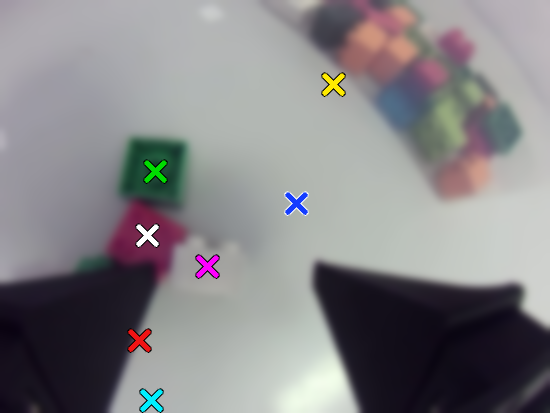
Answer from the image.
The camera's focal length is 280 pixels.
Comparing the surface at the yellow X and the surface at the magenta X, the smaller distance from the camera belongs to the surface at the magenta X.
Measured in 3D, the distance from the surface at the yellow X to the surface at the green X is 13.7 cm.
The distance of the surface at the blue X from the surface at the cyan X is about 14.5 cm.
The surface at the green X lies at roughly 13.9 cm from the camera.
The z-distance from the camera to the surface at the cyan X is 12.2 cm.
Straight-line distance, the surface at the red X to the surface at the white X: 6.2 cm.
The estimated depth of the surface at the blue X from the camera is 16.3 cm.
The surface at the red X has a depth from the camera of 12.9 cm.
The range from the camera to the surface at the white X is 12.4 cm.
